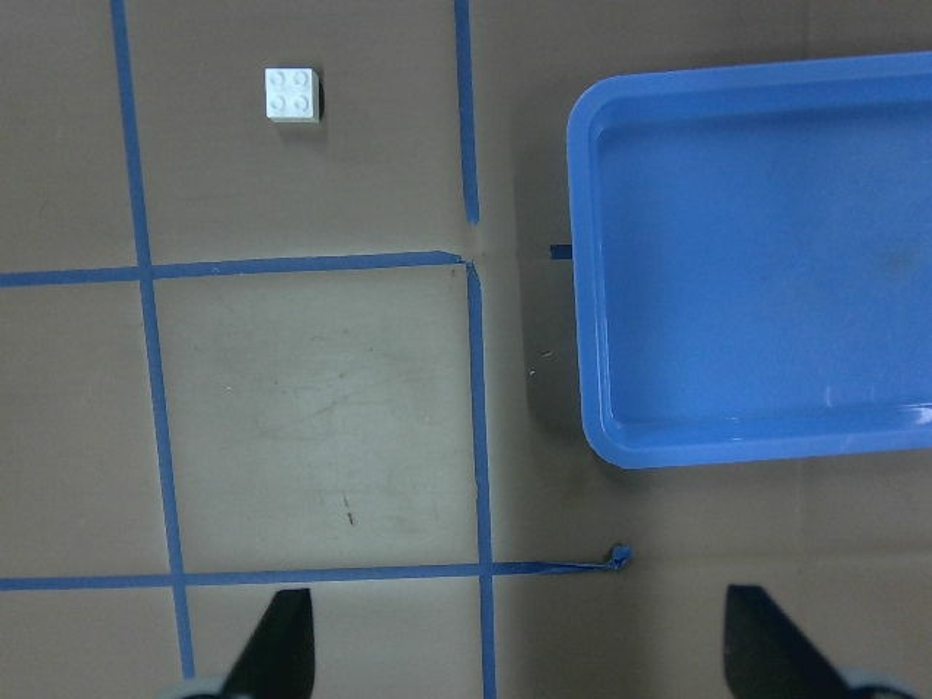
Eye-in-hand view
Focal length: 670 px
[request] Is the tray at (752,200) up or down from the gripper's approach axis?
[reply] Up.
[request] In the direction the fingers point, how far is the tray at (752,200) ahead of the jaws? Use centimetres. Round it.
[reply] 33 centimetres.
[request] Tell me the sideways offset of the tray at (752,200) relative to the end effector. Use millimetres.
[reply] Right 188 millimetres.
